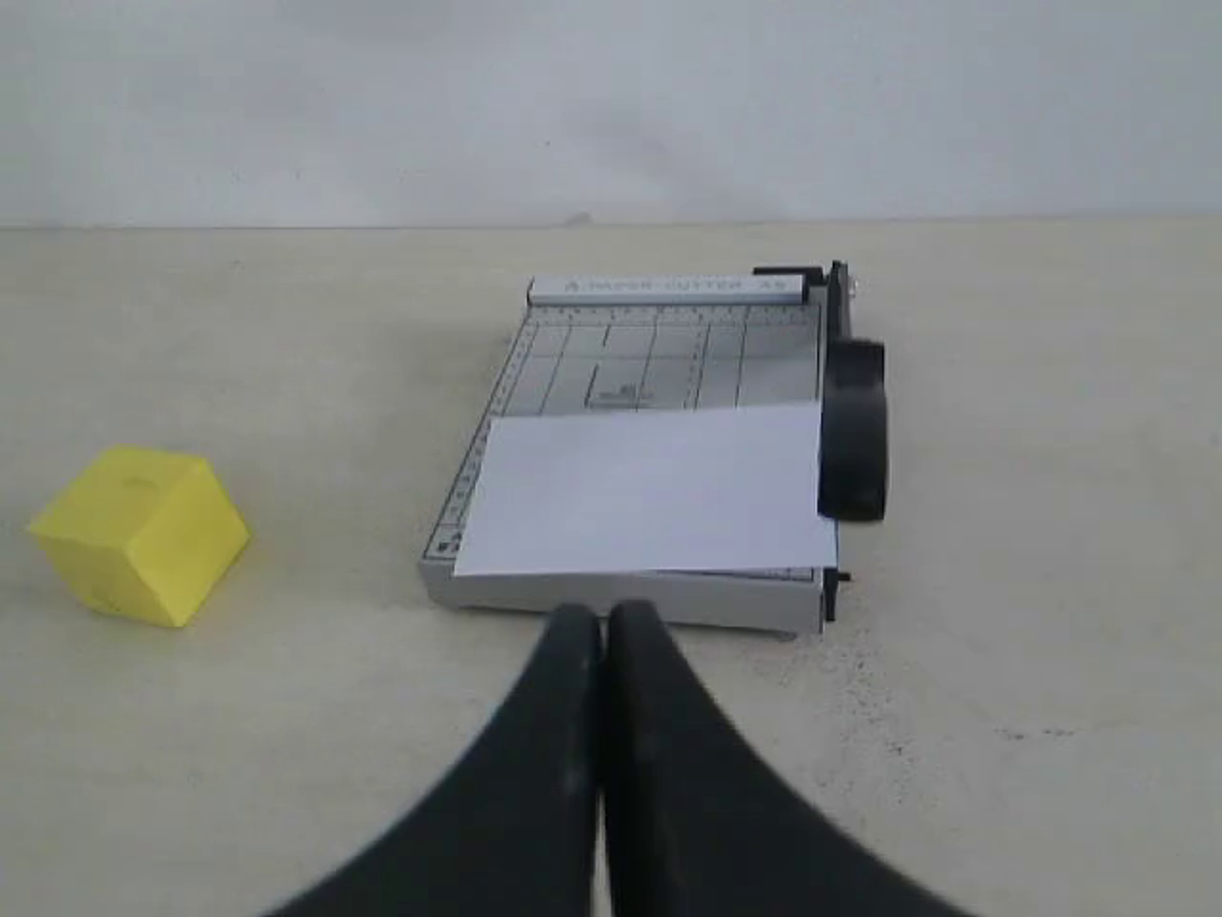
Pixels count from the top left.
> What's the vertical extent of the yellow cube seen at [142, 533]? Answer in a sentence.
The yellow cube seen at [142, 533] rises 62 mm from the table.
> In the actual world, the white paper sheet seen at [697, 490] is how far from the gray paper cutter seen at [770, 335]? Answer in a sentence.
The segment joining the white paper sheet seen at [697, 490] and the gray paper cutter seen at [770, 335] has a length of 122 mm.
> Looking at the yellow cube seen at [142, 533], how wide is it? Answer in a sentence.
The breadth of the yellow cube seen at [142, 533] is about 88 mm.
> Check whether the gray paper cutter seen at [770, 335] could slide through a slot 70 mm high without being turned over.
no
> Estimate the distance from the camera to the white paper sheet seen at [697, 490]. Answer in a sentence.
From the look of it, the white paper sheet seen at [697, 490] is 426 mm from the camera.
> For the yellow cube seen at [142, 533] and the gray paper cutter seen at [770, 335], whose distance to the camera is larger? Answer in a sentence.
Of the two, the yellow cube seen at [142, 533] and the gray paper cutter seen at [770, 335], the farther is the gray paper cutter.
